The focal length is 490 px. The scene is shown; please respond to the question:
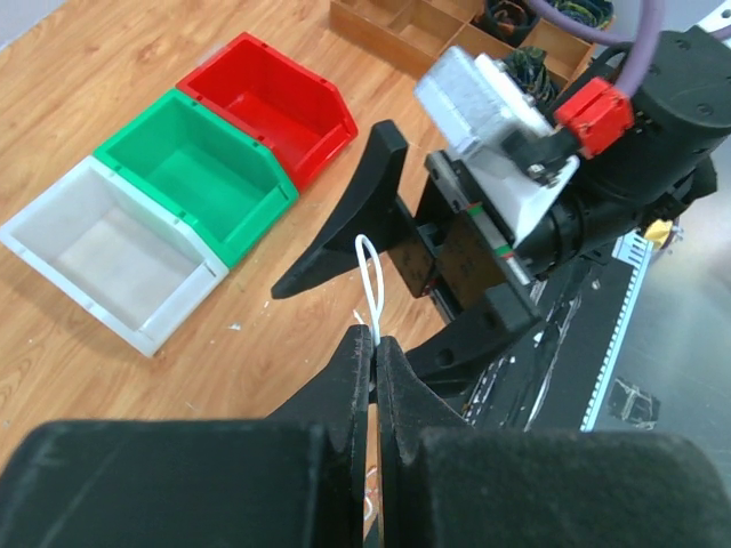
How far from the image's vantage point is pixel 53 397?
0.492 meters

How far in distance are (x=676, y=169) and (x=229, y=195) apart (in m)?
0.492

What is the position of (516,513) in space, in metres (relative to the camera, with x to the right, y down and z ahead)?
(0.010, 0.015, 0.031)

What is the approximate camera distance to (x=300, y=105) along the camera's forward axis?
2.078ft

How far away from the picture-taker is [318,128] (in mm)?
646

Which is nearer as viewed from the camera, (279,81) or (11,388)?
(11,388)

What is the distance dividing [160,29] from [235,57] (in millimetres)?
174

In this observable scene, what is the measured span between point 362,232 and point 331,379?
182mm

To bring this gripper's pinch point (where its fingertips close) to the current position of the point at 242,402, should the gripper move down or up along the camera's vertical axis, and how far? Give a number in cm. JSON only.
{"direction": "down", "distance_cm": 11.2}

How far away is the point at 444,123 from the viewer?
180 mm

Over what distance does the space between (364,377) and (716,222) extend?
74.3 centimetres

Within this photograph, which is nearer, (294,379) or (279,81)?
(294,379)

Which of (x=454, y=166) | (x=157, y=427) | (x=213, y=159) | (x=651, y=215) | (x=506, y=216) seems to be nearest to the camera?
(x=157, y=427)

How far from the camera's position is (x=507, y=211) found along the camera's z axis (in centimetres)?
21.1

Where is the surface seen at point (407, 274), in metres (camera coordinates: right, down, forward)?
(0.025, 0.000, 0.300)

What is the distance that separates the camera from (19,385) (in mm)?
493

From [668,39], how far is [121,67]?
66.6 cm

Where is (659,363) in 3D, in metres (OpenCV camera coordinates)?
(0.347, 0.106, 0.569)

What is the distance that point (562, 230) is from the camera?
0.821ft

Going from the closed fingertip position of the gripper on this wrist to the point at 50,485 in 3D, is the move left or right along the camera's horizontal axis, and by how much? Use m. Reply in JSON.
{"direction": "left", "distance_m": 0.023}

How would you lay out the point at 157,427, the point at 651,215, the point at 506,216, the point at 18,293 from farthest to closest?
1. the point at 18,293
2. the point at 651,215
3. the point at 506,216
4. the point at 157,427

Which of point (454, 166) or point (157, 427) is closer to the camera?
point (157, 427)

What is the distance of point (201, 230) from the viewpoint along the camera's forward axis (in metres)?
0.503

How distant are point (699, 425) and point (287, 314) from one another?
0.482 meters

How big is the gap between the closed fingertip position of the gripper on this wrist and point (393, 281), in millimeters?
432

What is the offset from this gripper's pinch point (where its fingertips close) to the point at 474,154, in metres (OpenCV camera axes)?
(0.037, -0.063, 0.028)

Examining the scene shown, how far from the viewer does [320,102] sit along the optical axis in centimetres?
61.1
